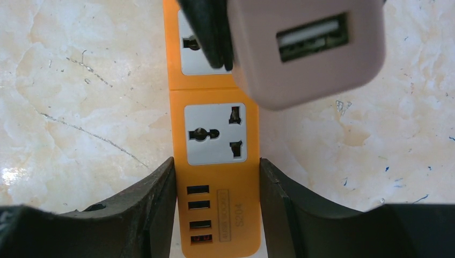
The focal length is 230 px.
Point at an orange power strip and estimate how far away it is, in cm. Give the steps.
Location: (213, 111)
Edge pixels: (172, 130), (258, 124)
Span in the image = √((258 - 172)² + (130 - 124)²) = 86 px
True span ≈ 4.7 cm
Distance = focal length · true span / span in the image = 230 · 4.7 / 86 = 12.6 cm
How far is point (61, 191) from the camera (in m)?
0.157
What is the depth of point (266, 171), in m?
0.121
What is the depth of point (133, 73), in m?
0.150
